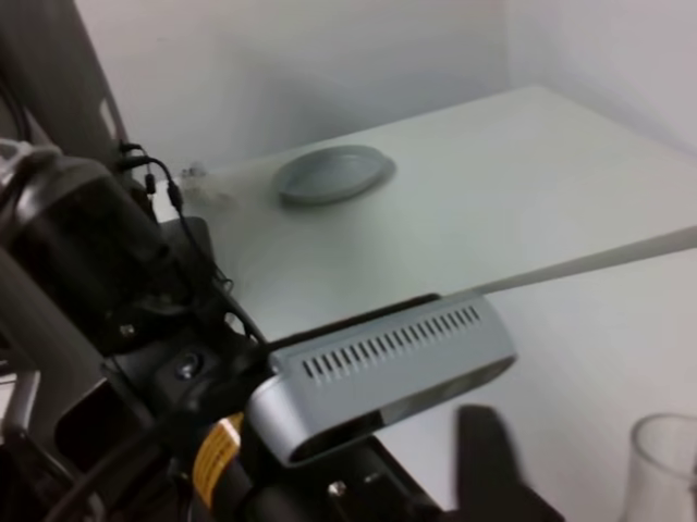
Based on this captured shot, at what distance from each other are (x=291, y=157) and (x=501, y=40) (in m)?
0.489

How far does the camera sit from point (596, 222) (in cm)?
73.2

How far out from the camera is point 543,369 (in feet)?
1.890

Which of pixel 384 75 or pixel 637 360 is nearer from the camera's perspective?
pixel 637 360

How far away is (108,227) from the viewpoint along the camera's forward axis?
0.277 meters

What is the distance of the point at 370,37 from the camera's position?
117.7 cm

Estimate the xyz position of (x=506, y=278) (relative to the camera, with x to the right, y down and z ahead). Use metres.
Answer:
(0.176, -0.002, 0.687)

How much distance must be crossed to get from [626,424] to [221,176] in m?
0.724

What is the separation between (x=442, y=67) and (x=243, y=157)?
15.98 inches

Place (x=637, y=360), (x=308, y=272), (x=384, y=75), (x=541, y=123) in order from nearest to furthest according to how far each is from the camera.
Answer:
(x=637, y=360) < (x=308, y=272) < (x=541, y=123) < (x=384, y=75)

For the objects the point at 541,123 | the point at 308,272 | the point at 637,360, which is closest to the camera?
the point at 637,360

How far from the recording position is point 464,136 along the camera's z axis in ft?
3.231

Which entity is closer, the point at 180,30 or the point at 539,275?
the point at 539,275

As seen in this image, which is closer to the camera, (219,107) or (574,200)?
(574,200)

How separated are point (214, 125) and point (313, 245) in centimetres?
50.5

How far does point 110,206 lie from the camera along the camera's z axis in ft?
0.918

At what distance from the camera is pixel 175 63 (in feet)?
3.745

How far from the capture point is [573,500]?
1.530 ft

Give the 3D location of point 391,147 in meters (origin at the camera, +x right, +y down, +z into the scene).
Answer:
(0.083, -0.202, 1.005)

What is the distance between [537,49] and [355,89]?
1.064 feet

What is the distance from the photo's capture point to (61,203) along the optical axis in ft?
0.894

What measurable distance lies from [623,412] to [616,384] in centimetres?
3.1

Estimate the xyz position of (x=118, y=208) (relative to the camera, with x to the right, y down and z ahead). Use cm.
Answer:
(-9.2, -3.1, 28.1)
